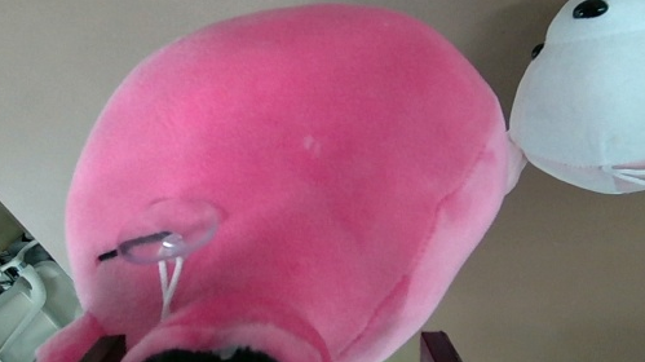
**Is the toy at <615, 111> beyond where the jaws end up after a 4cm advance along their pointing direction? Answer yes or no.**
Yes

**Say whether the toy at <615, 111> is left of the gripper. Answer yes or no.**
No

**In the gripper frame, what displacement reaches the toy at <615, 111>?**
16.2cm right, then 7.4cm up, then 8.6cm forward

